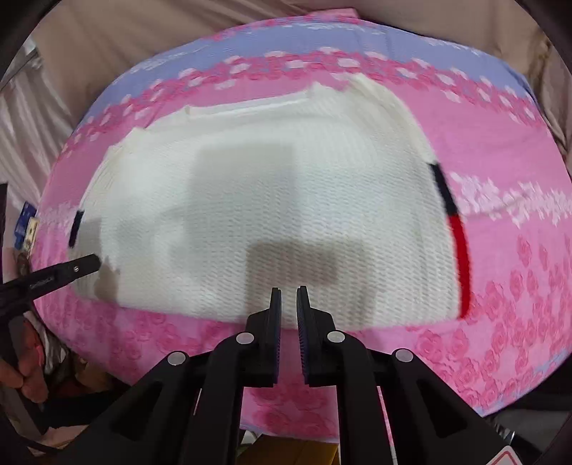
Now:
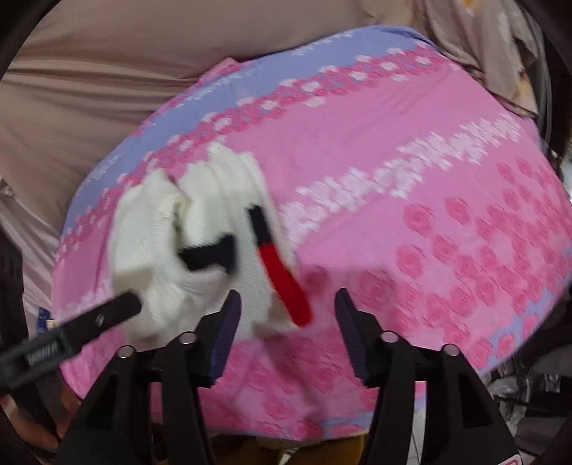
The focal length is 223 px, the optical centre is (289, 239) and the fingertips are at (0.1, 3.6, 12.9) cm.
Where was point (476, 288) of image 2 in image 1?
[539, 325]
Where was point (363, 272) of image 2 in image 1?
[490, 281]
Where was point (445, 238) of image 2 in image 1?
[534, 275]
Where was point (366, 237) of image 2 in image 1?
[496, 249]
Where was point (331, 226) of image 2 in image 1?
[478, 227]
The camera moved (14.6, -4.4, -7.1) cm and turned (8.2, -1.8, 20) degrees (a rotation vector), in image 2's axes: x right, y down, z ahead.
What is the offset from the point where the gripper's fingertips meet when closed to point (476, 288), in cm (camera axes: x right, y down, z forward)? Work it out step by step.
In image 1: (539, 325)
Lens distortion: too large to triangulate
Depth by eye ≈ 17.2 cm
Right of the camera ≈ 20.3 cm
Down from the camera ≈ 5.3 cm
Offset = (right, down, depth) - fingertips = (20.3, 5.3, 17.2) - (0.1, 3.6, 12.9) = (20.2, 1.7, 4.3) cm
Is that point where the fingertips would close? no
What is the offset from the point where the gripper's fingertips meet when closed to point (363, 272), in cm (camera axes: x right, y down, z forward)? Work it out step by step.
In image 1: (490, 281)
Lens distortion: too large to triangulate
Depth by eye ≈ 21.1 cm
Right of the camera ≈ 7.4 cm
Down from the camera ≈ 3.2 cm
Offset = (right, down, depth) - fingertips = (7.4, 3.2, 21.1) - (0.1, 3.6, 12.9) = (7.3, -0.4, 8.2) cm
Is that point where the fingertips would close? no
